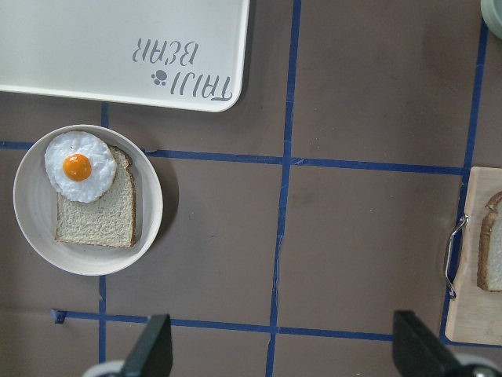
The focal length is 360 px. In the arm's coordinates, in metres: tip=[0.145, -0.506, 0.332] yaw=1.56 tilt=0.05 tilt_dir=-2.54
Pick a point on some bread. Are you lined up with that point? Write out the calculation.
Bread: at (490, 239)
Where the gripper would land: (270, 214)
Gap right in the image ~ 0.277 m
Gap up in the image ~ -0.032 m
Image right, in the arm's axes = (cos(yaw), sin(yaw)) = (cos(1.56), sin(1.56)) = (0.011, 1.000)
Image up, in the arm's axes = (-sin(yaw), cos(yaw)) = (-1.000, 0.011)
Move = gap right * image right + gap up * image up = 0.277 * (0.011, 1.000) + (-0.032) * (-1.000, 0.011) = (0.035, 0.277) m
New position = tip + move = (0.145, -0.506) + (0.035, 0.277) = (0.180, -0.229) m
Distance to move = sqrt(0.035**2 + 0.277**2) = 0.279 m
Lined up (within 0.02 m)? 0.279 >= 0.02, so no
